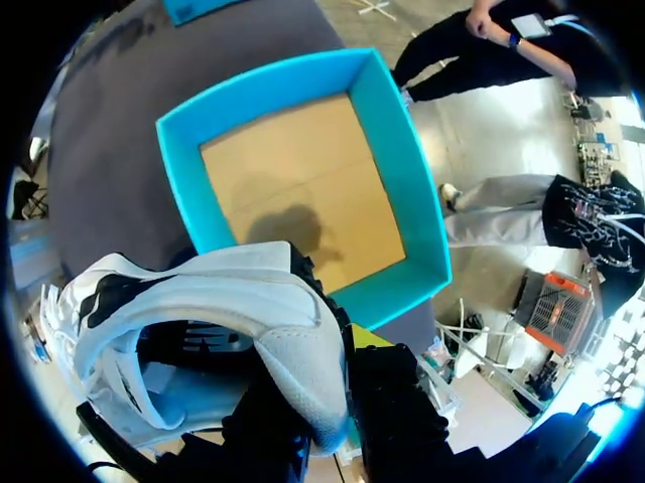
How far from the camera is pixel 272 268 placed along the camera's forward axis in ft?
0.370

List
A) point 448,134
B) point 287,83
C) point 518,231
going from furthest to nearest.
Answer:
1. point 448,134
2. point 518,231
3. point 287,83

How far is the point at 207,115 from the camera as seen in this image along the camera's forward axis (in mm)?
205

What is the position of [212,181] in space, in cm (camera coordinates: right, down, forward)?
(-21.1, -11.2, 30.4)

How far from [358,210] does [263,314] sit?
0.322m

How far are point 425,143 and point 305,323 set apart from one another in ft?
4.880

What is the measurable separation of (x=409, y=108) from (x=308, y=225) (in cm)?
130.1

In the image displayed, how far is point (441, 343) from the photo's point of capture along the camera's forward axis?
4.574ft

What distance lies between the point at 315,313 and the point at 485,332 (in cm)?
164.2

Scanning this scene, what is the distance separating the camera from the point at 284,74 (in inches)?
7.83

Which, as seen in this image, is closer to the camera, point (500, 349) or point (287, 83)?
point (287, 83)

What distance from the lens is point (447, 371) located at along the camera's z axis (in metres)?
1.622

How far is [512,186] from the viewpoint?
789 millimetres

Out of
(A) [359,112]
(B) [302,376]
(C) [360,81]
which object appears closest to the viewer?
(B) [302,376]

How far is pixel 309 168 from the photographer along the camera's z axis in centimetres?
34.0

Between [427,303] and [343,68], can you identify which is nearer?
[343,68]

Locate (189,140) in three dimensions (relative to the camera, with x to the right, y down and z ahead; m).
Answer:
(-0.230, -0.168, 0.243)

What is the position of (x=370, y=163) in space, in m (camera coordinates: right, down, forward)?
(0.061, -0.152, 0.361)

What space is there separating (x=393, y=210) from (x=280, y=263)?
12.23 inches

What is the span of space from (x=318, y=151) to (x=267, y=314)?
1.057 ft

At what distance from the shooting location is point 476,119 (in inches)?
50.82

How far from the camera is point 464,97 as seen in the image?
1227mm

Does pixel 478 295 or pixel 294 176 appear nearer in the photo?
pixel 294 176
